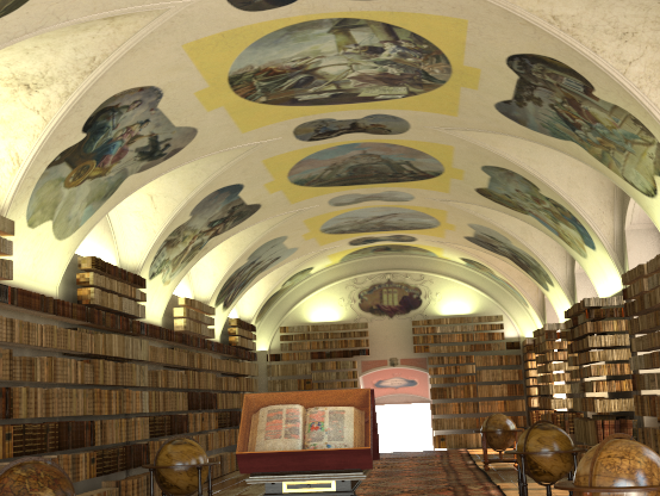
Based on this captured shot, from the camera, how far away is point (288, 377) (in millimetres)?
41040

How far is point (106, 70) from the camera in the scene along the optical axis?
50.1 feet

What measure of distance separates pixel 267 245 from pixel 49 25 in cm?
1922

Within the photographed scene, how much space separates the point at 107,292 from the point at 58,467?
10849mm

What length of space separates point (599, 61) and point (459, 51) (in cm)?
255

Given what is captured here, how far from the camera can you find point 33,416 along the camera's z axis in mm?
16510

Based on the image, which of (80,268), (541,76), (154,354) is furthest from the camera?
(154,354)

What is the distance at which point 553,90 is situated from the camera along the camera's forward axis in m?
17.0

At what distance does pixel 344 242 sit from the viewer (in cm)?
3712

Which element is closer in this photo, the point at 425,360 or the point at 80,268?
the point at 80,268

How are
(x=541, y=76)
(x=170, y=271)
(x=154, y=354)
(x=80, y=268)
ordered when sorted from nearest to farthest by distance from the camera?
1. (x=541, y=76)
2. (x=80, y=268)
3. (x=154, y=354)
4. (x=170, y=271)

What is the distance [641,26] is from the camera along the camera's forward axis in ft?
47.2

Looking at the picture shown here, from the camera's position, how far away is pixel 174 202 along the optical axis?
917 inches

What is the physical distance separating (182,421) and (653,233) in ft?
39.9

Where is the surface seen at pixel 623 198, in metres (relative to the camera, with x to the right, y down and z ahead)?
(6.26, -1.06, 22.85)

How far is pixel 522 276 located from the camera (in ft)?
126

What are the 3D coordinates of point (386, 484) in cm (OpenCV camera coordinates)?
(124, 522, 2357)

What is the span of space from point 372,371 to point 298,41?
84.0 ft

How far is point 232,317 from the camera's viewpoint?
38316mm

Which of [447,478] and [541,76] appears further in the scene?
[447,478]

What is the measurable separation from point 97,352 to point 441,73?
822cm

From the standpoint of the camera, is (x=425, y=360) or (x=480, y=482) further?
(x=425, y=360)

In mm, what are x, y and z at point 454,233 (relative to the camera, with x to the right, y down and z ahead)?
(4019, -489, 34419)
